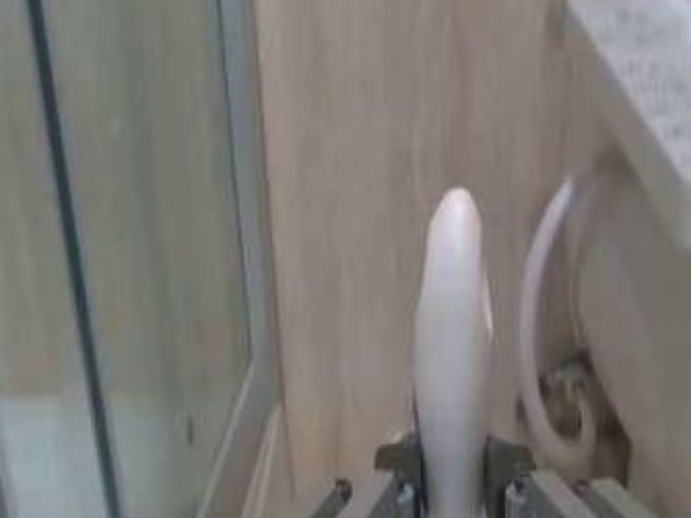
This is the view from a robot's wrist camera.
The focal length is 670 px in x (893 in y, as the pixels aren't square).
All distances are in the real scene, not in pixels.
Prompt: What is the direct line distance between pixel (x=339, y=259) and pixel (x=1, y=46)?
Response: Just about 509 mm.

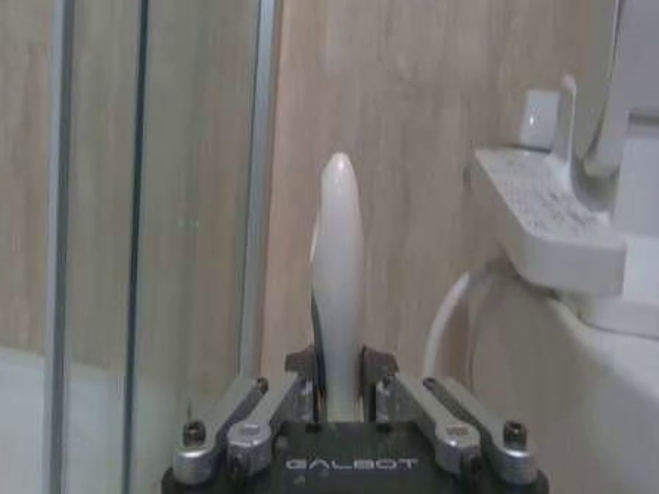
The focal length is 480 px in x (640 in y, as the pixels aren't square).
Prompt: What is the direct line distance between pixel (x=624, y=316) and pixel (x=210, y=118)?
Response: Just about 526 mm.

